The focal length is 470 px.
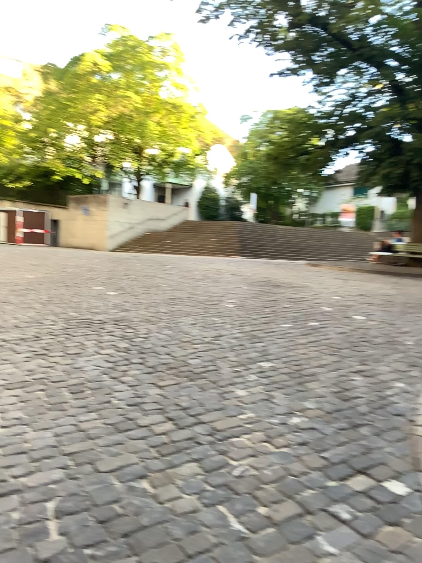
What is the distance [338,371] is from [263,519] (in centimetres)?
230

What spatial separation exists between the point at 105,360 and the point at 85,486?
1.99m

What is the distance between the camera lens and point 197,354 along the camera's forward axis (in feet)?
15.2

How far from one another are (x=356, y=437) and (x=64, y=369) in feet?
7.89

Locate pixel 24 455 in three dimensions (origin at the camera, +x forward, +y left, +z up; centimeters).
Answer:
(258, 103, -100)

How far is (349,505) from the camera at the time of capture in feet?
7.68

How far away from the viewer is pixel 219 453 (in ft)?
9.07

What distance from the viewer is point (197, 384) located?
382cm

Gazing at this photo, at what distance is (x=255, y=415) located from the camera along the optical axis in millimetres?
3311

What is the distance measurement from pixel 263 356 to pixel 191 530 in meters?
2.67

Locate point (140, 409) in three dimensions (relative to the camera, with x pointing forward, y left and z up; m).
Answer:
(3.30, 0.49, -0.95)

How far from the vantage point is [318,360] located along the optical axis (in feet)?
15.0

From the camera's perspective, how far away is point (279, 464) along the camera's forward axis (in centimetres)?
269

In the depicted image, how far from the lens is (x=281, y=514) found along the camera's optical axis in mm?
2236

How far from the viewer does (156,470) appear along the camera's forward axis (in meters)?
2.53

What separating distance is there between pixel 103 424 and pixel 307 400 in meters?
1.57

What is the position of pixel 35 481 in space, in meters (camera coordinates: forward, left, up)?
(2.35, 0.88, -1.04)

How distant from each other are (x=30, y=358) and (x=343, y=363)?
2.92 meters
